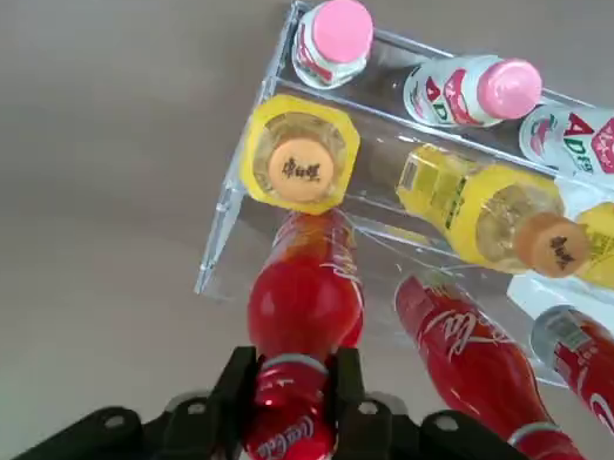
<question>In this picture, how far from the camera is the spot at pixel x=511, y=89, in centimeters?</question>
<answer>30.0cm</answer>
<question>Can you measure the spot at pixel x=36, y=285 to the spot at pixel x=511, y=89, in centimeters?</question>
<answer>53.9cm</answer>
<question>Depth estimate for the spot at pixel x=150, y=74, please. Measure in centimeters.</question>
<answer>48.2cm</answer>
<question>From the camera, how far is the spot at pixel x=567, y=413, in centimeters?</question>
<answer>60.5cm</answer>
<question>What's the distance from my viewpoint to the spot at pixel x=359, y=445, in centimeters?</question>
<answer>9.2cm</answer>
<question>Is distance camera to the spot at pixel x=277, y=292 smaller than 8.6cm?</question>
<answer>nope</answer>
